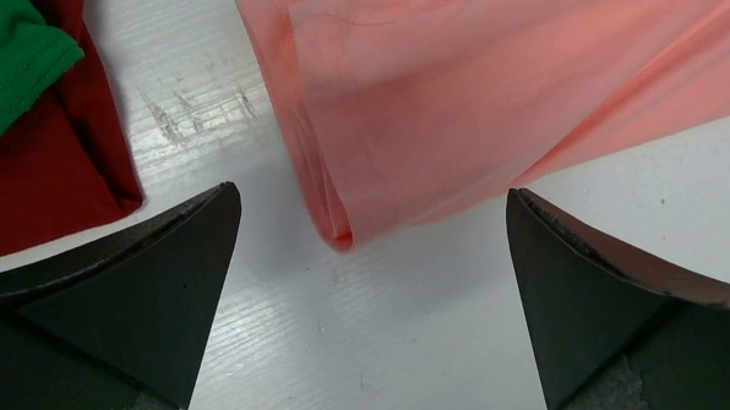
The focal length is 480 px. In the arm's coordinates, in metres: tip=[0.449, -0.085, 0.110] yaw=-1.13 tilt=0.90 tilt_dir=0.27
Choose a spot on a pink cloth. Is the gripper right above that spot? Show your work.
Pink cloth: at (594, 16)
Going straight down, the gripper lands at: (345, 178)
Gap right in the image ≈ 0.134 m
Gap up in the image ≈ 0.085 m
Image right, in the arm's axes = (cos(yaw), sin(yaw)) = (cos(-1.13), sin(-1.13)) = (0.427, -0.904)
Image up, in the arm's axes = (-sin(yaw), cos(yaw)) = (0.904, 0.427)
Move = gap right × image right + gap up × image up = 0.134 × (0.427, -0.904) + 0.085 × (0.904, 0.427) = (0.134, -0.085) m
Goal = tip + move = (0.449, -0.085) + (0.134, -0.085) = (0.583, -0.170) m
Length of the move = √(0.134² + (-0.085)²) = 0.159 m
Lined up (within 0.02 m)? 0.159 ≥ 0.02, so no
